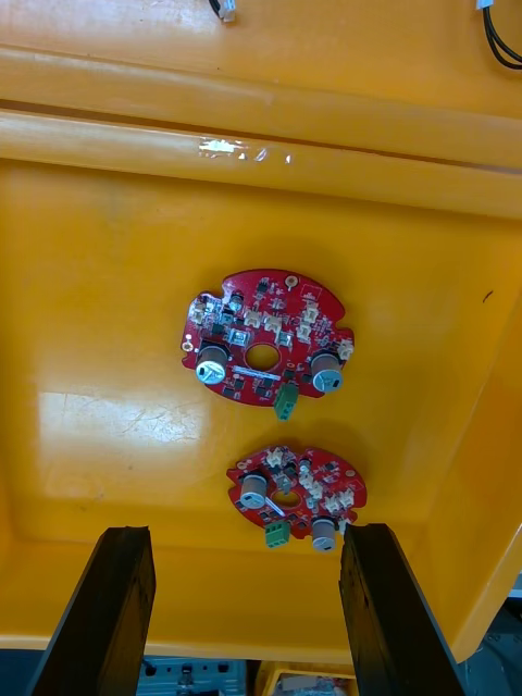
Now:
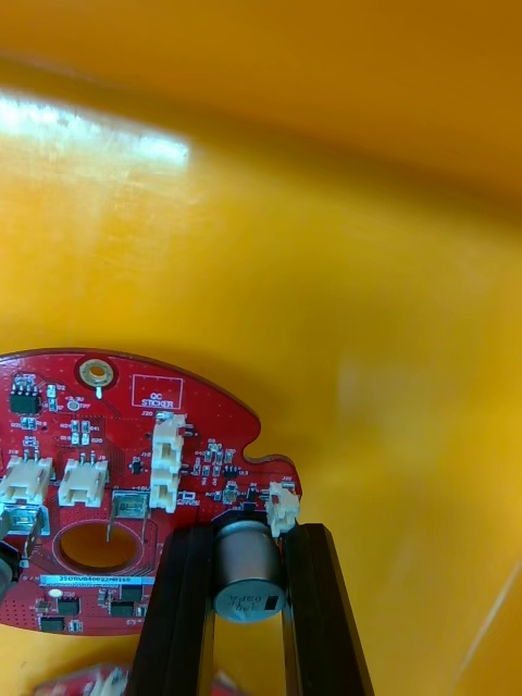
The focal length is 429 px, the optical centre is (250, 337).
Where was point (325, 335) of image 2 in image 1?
[366, 279]
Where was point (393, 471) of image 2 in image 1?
[404, 342]
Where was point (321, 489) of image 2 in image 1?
[369, 354]
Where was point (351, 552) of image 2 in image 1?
[387, 387]
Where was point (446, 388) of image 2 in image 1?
[428, 299]
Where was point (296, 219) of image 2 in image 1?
[349, 228]
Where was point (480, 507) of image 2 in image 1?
[453, 359]
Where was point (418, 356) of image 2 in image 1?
[412, 284]
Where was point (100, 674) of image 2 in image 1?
[268, 450]
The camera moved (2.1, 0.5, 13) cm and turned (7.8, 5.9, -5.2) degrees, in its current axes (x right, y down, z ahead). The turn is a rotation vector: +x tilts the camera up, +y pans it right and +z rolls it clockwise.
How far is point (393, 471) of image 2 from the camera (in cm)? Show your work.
Same point in image 1: (404, 342)
Lens distortion: small
Without the rotation = (404, 342) rotated by (-7.8, -5.9, 5.2) degrees = (354, 412)
Parallax in y = 412 − 471 = -59 px
Pixels from centre = 412 − 337 = 75 px
Depth = (focal length × move down − pixels from centre × move ahead) / parallax = (429 × 0.5 − 75 × 13) / (-59) = (214.5 − 975) / (-59) = -760.5 / (-59) = 12.9 cm
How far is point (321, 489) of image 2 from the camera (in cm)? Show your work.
Same point in image 1: (369, 354)
Lens distortion: small
Without the rotation = (369, 354) rotated by (-7.8, -5.9, 5.2) degrees = (319, 421)
Parallax in y = 421 − 489 = -68 px
Pixels from centre = 421 − 337 = 84 px
Depth = (focal length × move down − pixels from centre × move ahead) / parallax = (429 × 0.5 − 84 × 13) / (-68) = (214.5 − 1092) / (-68) = -877.5 / (-68) = 12.9 cm
